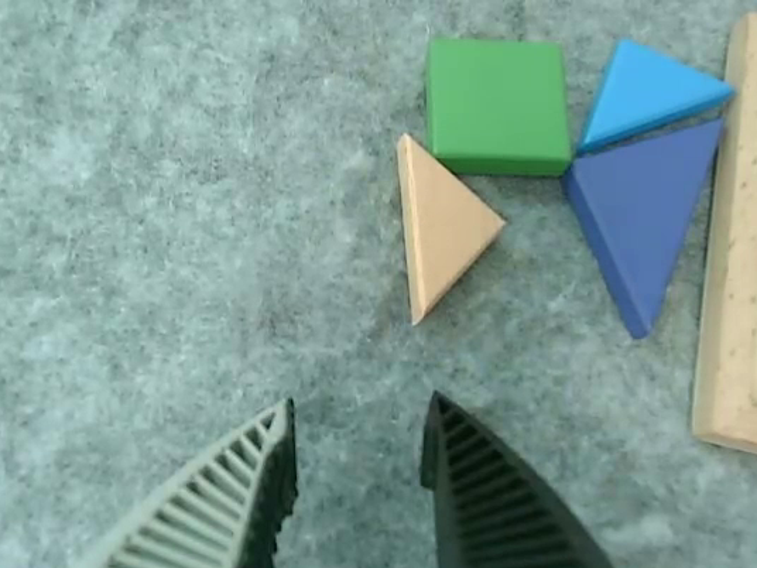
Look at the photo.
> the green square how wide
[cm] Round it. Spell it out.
four centimetres
